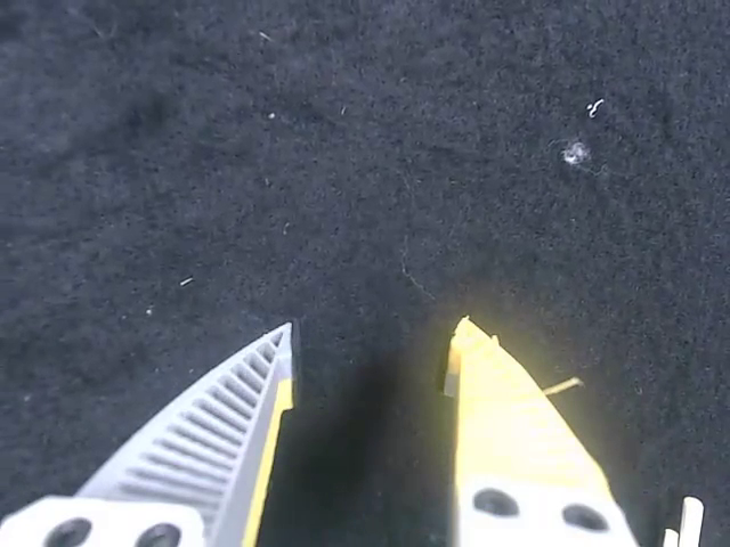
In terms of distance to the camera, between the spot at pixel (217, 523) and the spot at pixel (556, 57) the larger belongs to the spot at pixel (556, 57).
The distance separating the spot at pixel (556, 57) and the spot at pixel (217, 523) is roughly 16 cm.
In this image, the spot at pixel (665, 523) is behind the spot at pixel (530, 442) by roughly 11 cm.
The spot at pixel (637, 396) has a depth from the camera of 19 cm.
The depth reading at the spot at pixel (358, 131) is 15 cm.
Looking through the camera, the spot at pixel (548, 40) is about 16 cm away.
